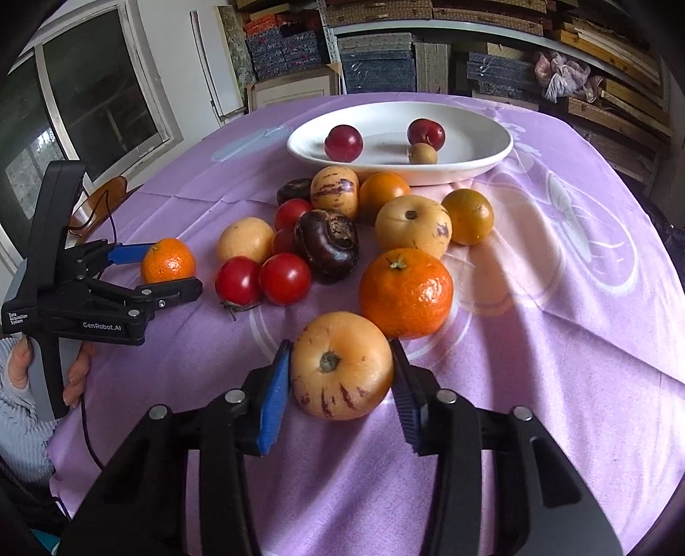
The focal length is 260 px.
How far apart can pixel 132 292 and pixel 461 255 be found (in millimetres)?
213

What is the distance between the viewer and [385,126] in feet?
1.066

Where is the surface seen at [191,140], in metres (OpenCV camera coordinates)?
(-0.853, -0.816, 1.183)

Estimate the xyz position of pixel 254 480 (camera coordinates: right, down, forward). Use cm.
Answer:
(-4.1, 9.5, 9.5)

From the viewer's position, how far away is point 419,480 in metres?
0.086

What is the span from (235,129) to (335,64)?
90.8cm

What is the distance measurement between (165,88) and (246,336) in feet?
5.157

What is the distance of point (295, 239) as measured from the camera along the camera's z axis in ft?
0.530

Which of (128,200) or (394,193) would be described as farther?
(128,200)

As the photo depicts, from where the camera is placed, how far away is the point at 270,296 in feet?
0.499

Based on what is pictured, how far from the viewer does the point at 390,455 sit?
0.317 ft

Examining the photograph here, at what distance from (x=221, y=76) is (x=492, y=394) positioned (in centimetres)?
184.8

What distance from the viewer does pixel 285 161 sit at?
1.015 ft

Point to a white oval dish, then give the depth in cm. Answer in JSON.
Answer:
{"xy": [471, 128], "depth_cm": 27.3}

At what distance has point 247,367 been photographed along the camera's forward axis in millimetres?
137

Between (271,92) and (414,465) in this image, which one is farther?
(271,92)

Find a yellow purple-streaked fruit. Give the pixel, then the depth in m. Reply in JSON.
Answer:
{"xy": [343, 368], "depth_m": 0.098}

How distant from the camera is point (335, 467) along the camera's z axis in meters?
0.095

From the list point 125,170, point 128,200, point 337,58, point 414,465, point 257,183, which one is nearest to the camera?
point 414,465
